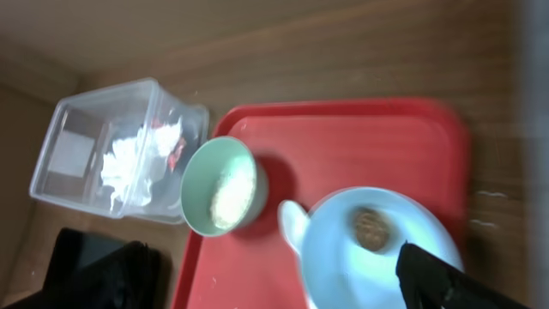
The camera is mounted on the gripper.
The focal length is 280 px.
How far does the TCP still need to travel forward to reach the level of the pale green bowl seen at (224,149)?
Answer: 25.8 centimeters or so.
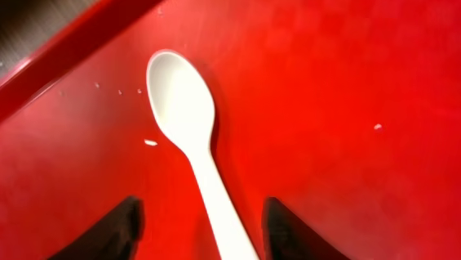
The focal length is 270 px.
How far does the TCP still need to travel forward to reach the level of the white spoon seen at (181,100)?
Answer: 6.0 centimeters or so.
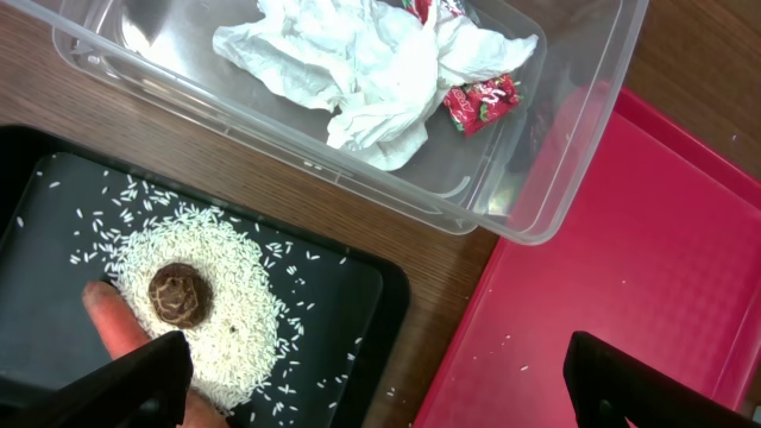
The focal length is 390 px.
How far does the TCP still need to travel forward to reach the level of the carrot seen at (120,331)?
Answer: 11.6 centimeters or so.
